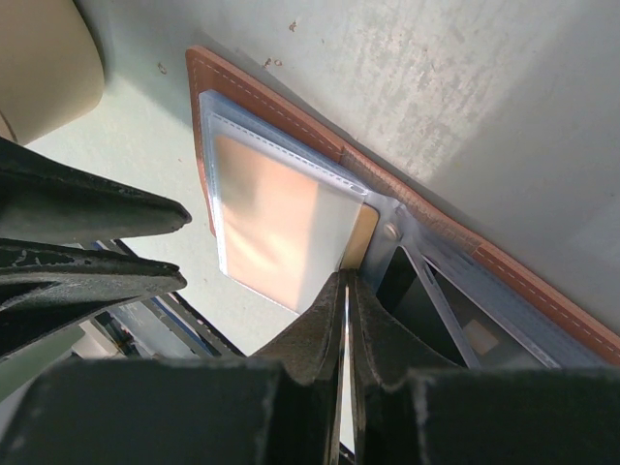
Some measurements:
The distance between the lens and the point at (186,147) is 17.8 cm.
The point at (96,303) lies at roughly 14.8 cm from the camera.
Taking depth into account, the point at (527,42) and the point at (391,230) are 6.0 cm apart.
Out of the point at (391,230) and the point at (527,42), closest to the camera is the point at (527,42).
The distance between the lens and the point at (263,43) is 11.0 cm.
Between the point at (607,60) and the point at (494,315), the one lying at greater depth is the point at (494,315).
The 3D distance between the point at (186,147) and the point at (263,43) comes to 8.0 cm.
